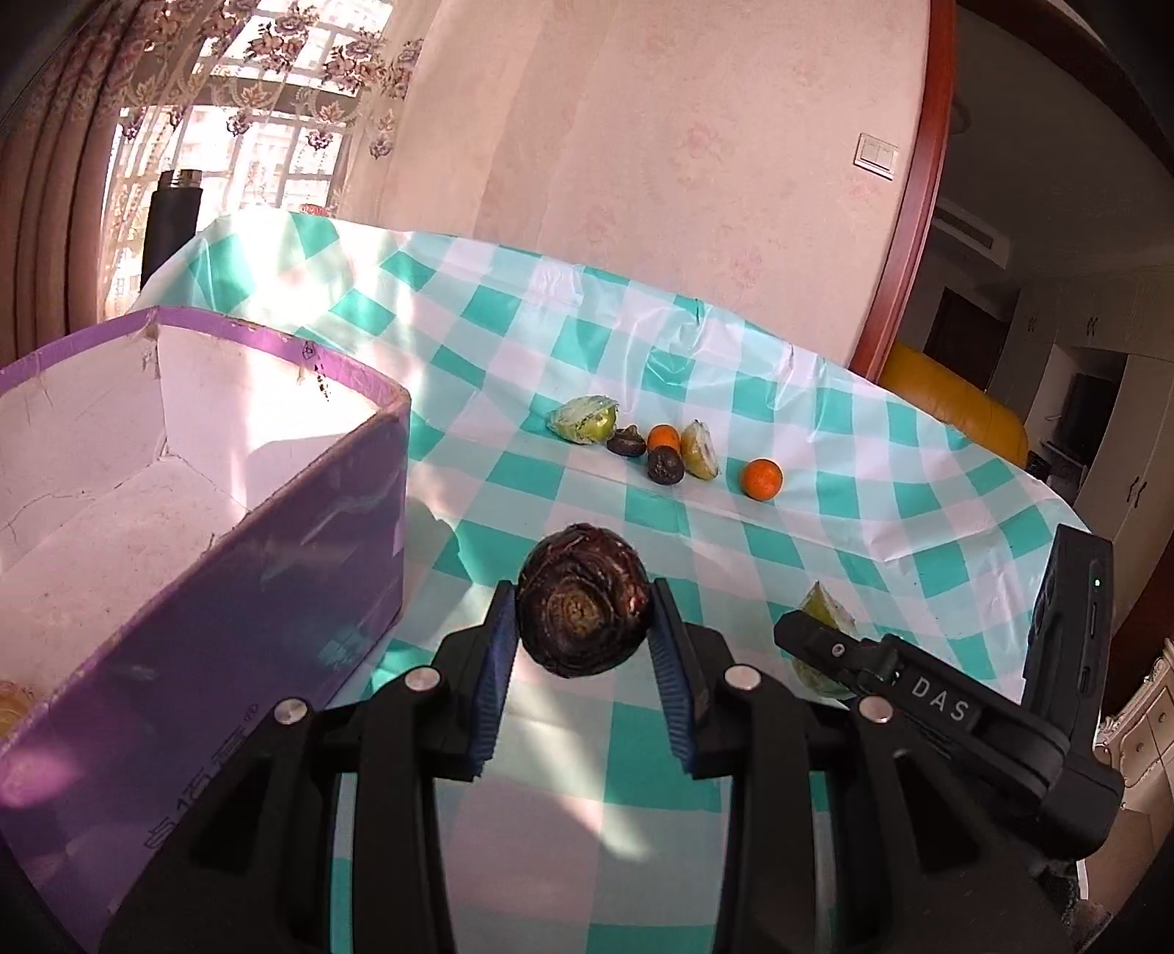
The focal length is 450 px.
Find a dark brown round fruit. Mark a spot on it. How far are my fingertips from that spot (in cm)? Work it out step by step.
Where the fingertips would meet: pixel (584, 599), depth ≈ 13.1 cm
Dark brown round fruit: pixel (585, 591), depth ≈ 10.6 cm
Forward = object depth - fingertip depth = 10.6 - 13.1 = -2.5 cm
Right of the fingertips ≈ 0.0 cm
Down from the fingertips ≈ -0.9 cm
Distance = √(forward² + right² + down²) = √((-2.5)² + 0.0² + (-0.9)²) = 2.7 cm
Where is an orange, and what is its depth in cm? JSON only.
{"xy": [760, 475], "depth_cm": 44.3}
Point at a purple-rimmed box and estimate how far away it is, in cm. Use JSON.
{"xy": [205, 478], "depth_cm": 23.3}
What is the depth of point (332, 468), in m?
0.115
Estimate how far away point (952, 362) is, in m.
3.060
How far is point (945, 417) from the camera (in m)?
1.141
